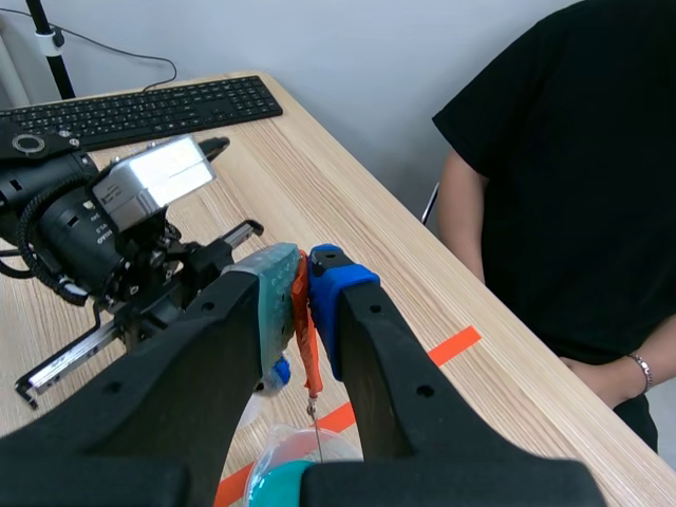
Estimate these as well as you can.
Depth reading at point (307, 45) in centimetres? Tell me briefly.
Somewhere near 79.4 centimetres.
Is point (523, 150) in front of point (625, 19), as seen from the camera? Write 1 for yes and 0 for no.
0
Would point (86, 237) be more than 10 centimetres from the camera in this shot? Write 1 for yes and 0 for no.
1
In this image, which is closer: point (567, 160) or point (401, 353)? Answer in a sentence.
That's point (401, 353).
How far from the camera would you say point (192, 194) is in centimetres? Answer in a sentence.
The depth is 58.2 centimetres.
